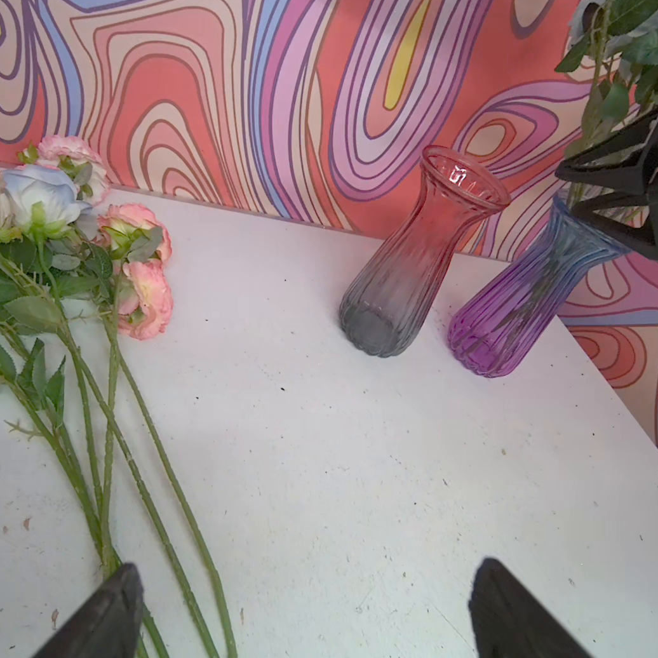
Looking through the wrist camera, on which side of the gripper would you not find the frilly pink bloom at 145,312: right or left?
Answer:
right
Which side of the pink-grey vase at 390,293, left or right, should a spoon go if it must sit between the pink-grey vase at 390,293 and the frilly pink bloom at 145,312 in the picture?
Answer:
left
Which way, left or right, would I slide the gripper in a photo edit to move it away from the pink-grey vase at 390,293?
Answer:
left
